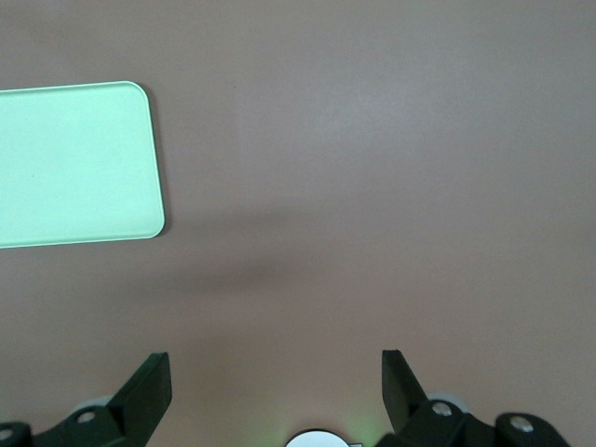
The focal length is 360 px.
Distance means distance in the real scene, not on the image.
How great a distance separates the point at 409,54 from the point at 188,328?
2.027ft

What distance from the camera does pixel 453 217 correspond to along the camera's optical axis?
2.066 ft

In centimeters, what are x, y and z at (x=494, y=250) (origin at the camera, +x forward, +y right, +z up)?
(64.0, 34.6, -4.6)

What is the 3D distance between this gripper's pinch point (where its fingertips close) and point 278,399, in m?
0.607

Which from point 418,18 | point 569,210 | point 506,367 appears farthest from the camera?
point 506,367

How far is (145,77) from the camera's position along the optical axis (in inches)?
23.41

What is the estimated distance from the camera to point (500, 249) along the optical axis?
639 mm

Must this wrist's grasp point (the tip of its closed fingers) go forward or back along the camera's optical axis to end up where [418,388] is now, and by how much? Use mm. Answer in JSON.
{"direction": "back", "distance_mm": 47}

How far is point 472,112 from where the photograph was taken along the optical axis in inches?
23.49

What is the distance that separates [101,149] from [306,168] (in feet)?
1.162

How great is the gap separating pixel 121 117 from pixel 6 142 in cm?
20.5

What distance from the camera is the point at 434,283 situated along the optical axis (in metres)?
0.653

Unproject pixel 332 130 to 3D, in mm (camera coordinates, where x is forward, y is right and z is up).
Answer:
(606, 55, 158)

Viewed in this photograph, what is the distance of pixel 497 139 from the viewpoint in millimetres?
604

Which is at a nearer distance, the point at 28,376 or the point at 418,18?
the point at 418,18

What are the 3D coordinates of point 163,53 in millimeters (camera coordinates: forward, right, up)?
(587, -225, 282)

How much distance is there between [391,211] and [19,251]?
679 mm

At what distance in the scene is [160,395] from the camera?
0.138 meters

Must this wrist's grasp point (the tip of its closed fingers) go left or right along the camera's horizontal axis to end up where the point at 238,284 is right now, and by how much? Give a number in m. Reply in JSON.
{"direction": "left", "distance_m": 0.101}

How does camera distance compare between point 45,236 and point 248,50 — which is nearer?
point 248,50

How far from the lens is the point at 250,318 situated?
0.671 m

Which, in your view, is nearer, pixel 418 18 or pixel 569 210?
pixel 418 18

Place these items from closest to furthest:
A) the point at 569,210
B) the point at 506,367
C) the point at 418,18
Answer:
the point at 418,18 → the point at 569,210 → the point at 506,367

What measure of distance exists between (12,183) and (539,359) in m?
1.012

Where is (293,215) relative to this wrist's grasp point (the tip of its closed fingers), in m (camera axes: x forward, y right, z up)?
(0.471, -0.001, 0.076)

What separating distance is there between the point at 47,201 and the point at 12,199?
0.201ft

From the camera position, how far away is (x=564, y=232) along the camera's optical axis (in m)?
0.631
